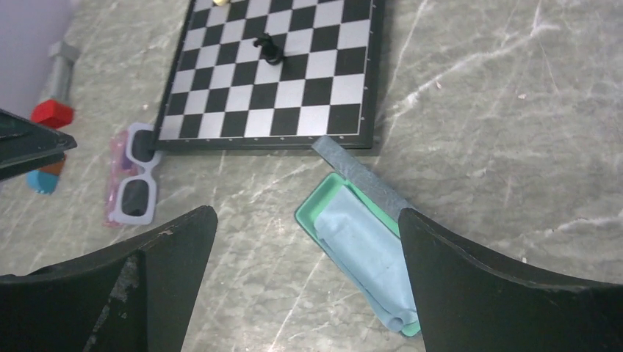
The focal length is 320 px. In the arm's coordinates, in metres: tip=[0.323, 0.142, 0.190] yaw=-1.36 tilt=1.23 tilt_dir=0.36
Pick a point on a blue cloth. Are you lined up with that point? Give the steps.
Blue cloth: at (360, 243)
Spot straight below the gripper: (383, 249)
Offset right in the picture ≈ -0.022 m
Offset up in the picture ≈ 0.007 m
Picture right, in the arm's axes = (cos(yaw), sin(yaw)) = (cos(-1.36), sin(-1.36)) = (0.209, -0.978)
Picture up, in the arm's axes = (-sin(yaw), cos(yaw)) = (0.978, 0.209)
Move = offset right · picture right + offset up · picture up = -0.022 · (0.209, -0.978) + 0.007 · (0.978, 0.209) = (0.002, 0.023) m
Target = tip + move = (0.323, 0.142) + (0.002, 0.023) = (0.325, 0.165) m
Distance to move = √(0.002² + 0.023²) = 0.023 m
Lined up (within 0.02 m)? 0.023 ≥ 0.02, so no
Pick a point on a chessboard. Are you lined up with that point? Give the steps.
Chessboard: at (243, 103)
Spot straight below the gripper: (383, 249)
Offset right in the picture ≈ -0.160 m
Offset up in the picture ≈ 0.185 m
Picture right, in the arm's axes = (cos(yaw), sin(yaw)) = (cos(-1.36), sin(-1.36)) = (0.209, -0.978)
Picture up, in the arm's axes = (-sin(yaw), cos(yaw)) = (0.978, 0.209)
Move = offset right · picture right + offset up · picture up = -0.160 · (0.209, -0.978) + 0.185 · (0.978, 0.209) = (0.147, 0.195) m
Target = tip + move = (0.323, 0.142) + (0.147, 0.195) = (0.470, 0.337) m
Distance to move = √(0.147² + 0.195²) = 0.244 m
Lined up (within 0.02 m)? 0.244 ≥ 0.02, so no
